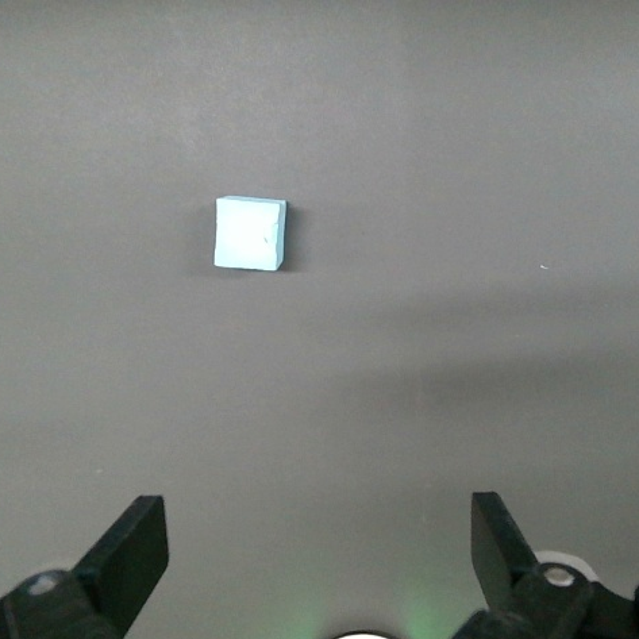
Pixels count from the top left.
* **gripper move toward the blue block:** left 8.7 centimetres, up 12.1 centimetres, forward 32.9 centimetres
